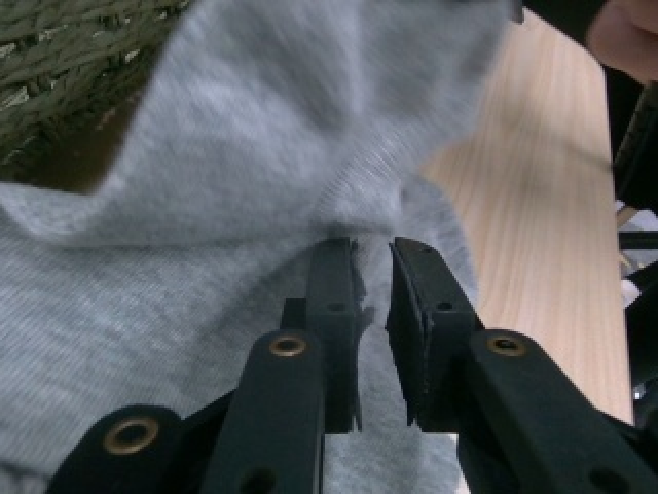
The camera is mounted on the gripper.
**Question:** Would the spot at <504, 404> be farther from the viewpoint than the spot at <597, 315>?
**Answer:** no

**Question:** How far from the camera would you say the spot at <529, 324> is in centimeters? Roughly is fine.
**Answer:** ~16 cm

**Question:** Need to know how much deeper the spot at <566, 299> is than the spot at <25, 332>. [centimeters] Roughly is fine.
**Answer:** ~7 cm

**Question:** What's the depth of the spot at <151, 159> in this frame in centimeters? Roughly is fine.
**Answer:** ~9 cm

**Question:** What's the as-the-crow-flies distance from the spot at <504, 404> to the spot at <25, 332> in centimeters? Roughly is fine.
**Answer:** ~10 cm

